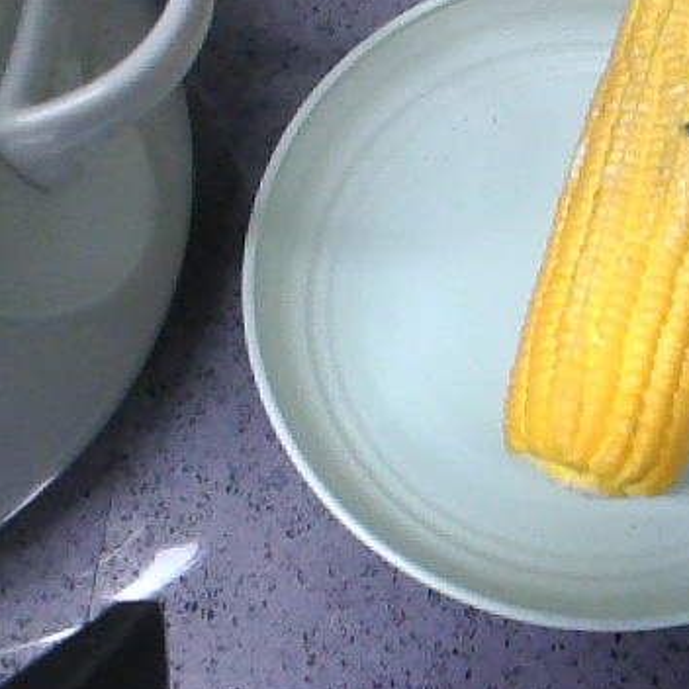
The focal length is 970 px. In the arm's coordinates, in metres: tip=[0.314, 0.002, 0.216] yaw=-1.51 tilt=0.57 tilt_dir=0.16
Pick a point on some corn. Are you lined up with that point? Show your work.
Corn: pixel (609, 394)
Where the gripper would land: (492, 647)
Error right in the image ≈ 0.029 m
Error up in the image ≈ 0.062 m
Image right, in the arm's axes = (cos(yaw), sin(yaw)) = (cos(-1.51), sin(-1.51)) = (0.061, -0.998)
Image up, in the arm's axes = (-sin(yaw), cos(yaw)) = (0.998, 0.061)
Move = error right * image right + error up * image up = 0.029 * (0.061, -0.998) + 0.062 * (0.998, 0.061) = (0.064, -0.025) m
Target = tip + move = (0.314, 0.002) + (0.064, -0.025) = (0.378, -0.023) m
Length of the move = sqrt(0.064^2 + (-0.025)^2) = 0.069 m
Lined up (within 0.02 m)? 0.069 >= 0.02, so no
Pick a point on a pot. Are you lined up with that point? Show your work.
Pot: pixel (18, 171)
Where the gripper would land: (492, 647)
Error right in the image ≈ -0.089 m
Error up in the image ≈ 0.091 m
Image right, in the arm's axes = (cos(yaw), sin(yaw)) = (cos(-1.51), sin(-1.51)) = (0.061, -0.998)
Image up, in the arm's axes = (-sin(yaw), cos(yaw)) = (0.998, 0.061)
Move = error right * image right + error up * image up = -0.089 * (0.061, -0.998) + 0.091 * (0.998, 0.061) = (0.085, 0.094) m
Target = tip + move = (0.314, 0.002) + (0.085, 0.094) = (0.399, 0.096) m
Length of the move = sqrt(0.085^2 + 0.094^2) = 0.127 m
Lined up (within 0.02 m)? 0.127 >= 0.02, so no
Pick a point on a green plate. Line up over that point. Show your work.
Green plate: pixel (404, 204)
Where the gripper would land: (492, 647)
Error right in the image ≈ -0.027 m
Error up in the image ≈ 0.130 m
Image right, in the arm's axes = (cos(yaw), sin(yaw)) = (cos(-1.51), sin(-1.51)) = (0.061, -0.998)
Image up, in the arm's axes = (-sin(yaw), cos(yaw)) = (0.998, 0.061)
Move = error right * image right + error up * image up = -0.027 * (0.061, -0.998) + 0.130 * (0.998, 0.061) = (0.128, 0.035) m
Target = tip + move = (0.314, 0.002) + (0.128, 0.035) = (0.442, 0.037) m
Length of the move = sqrt(0.128^2 + 0.035^2) = 0.133 m
Lined up before moving (within 0.02 m)? 0.133 >= 0.02, so no
